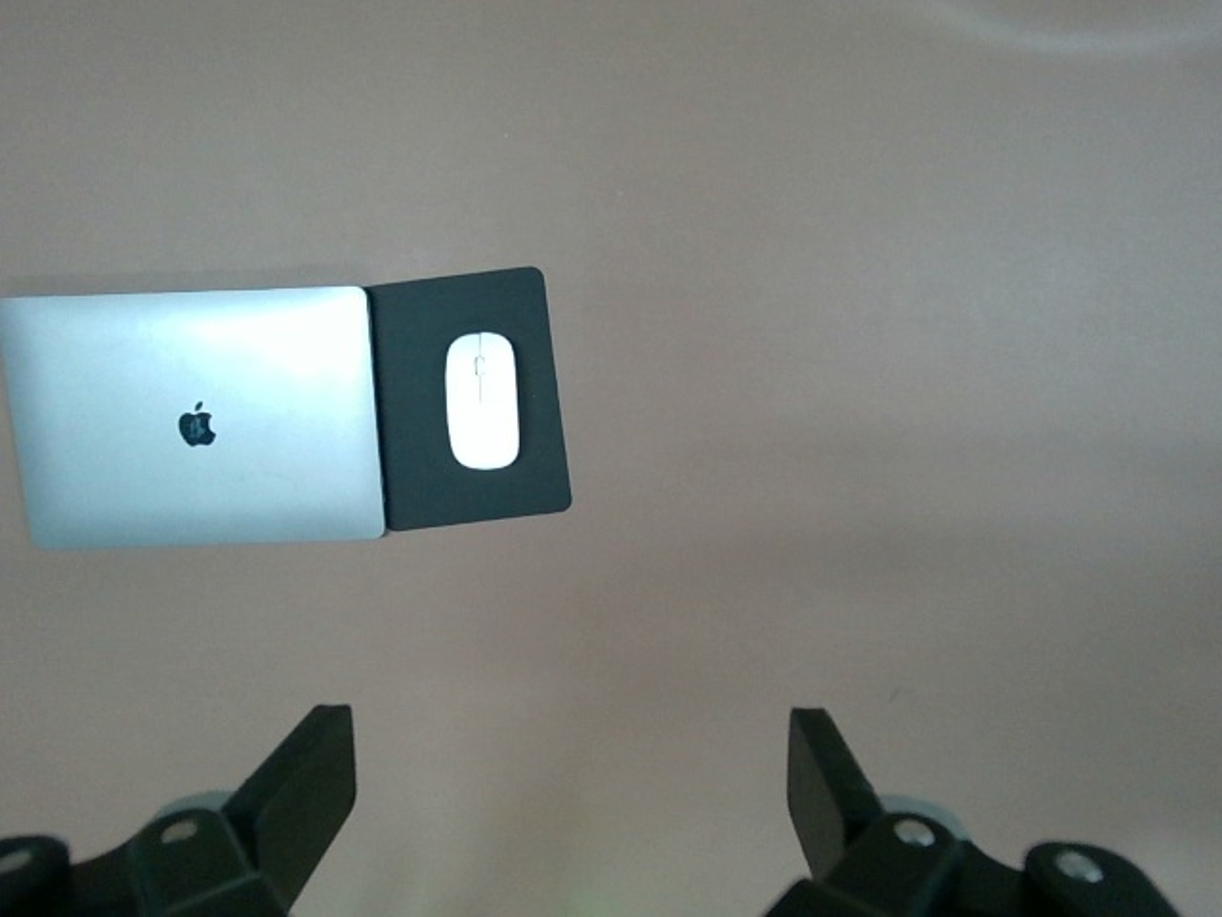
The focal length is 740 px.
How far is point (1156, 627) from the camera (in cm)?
67.1
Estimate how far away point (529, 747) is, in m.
0.67
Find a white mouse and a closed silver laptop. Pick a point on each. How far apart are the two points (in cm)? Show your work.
White mouse: at (484, 400), depth ≈ 61.8 cm
Closed silver laptop: at (193, 417), depth ≈ 61.2 cm
Offset across the image ≈ 24.2 cm
Depth offset = 61.8 - 61.2 = 0.6 cm
Total distance = sqrt(offset across the image^2 + depth offset^2) = sqrt(24.2^2 + 0.6^2) = 24.2 cm
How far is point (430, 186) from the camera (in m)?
0.60
